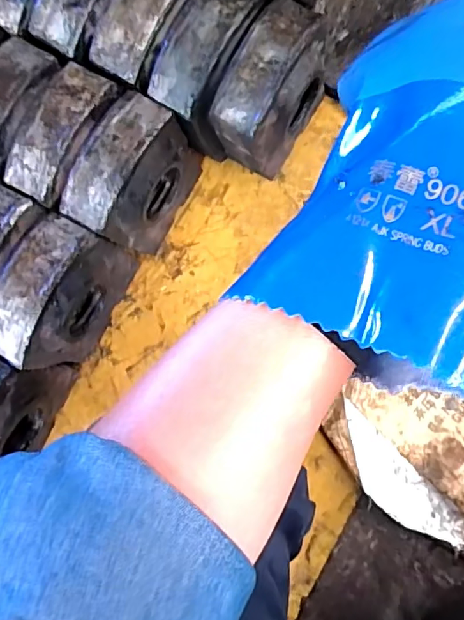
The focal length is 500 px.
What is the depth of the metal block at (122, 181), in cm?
60.2
